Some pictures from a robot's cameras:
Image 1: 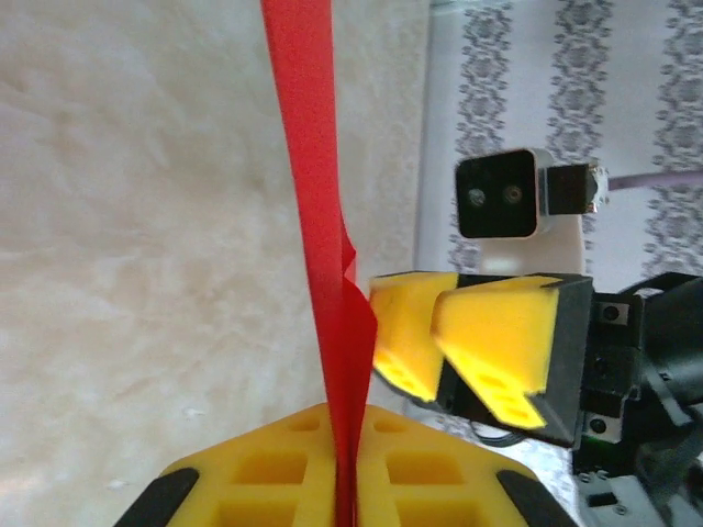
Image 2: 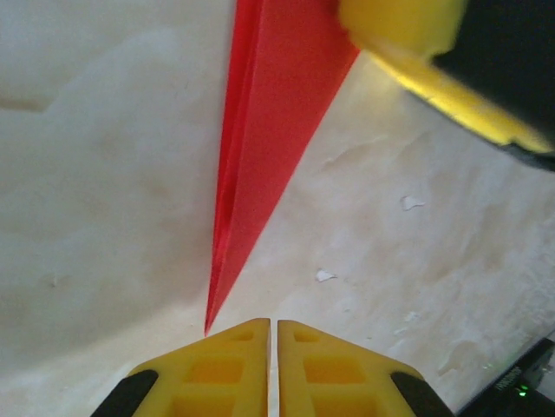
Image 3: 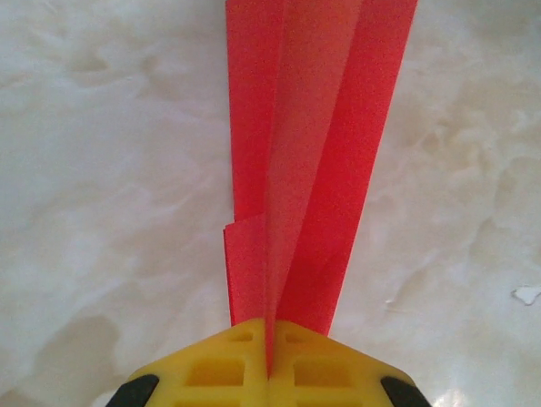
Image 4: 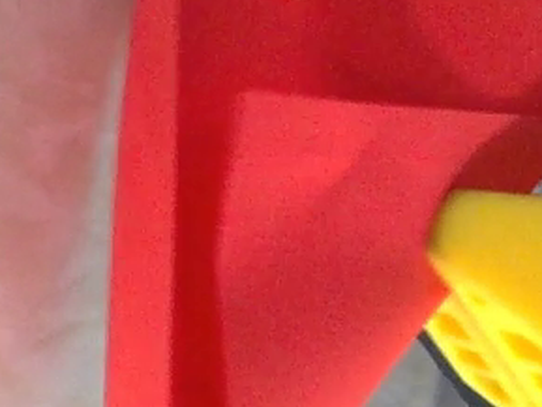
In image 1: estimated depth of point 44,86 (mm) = 168
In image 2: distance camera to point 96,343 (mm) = 92
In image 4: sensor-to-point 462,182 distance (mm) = 156
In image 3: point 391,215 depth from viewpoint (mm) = 135
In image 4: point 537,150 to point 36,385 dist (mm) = 156
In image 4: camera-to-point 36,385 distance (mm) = 223
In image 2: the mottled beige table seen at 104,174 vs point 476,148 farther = point 476,148
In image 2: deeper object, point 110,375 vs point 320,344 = point 110,375
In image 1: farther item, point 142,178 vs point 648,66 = point 648,66
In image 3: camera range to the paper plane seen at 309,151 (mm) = 131
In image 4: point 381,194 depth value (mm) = 143
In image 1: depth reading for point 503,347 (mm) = 128
